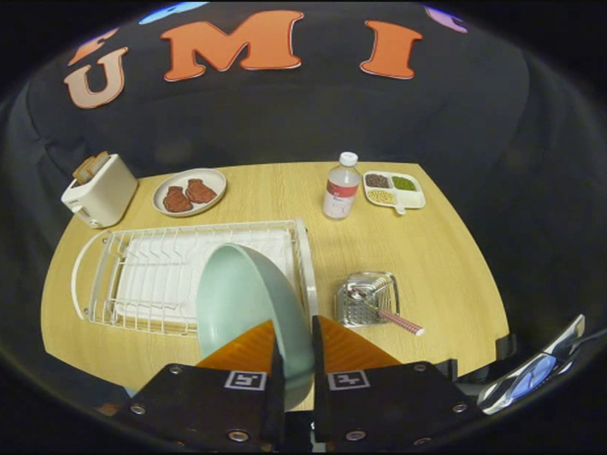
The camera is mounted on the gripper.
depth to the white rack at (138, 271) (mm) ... 364
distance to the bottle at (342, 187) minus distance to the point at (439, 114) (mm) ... -122
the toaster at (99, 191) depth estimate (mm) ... 351
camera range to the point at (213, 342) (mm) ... 197
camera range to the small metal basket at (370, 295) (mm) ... 359
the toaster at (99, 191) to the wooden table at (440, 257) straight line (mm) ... 801
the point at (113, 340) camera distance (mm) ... 271
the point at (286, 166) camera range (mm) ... 584
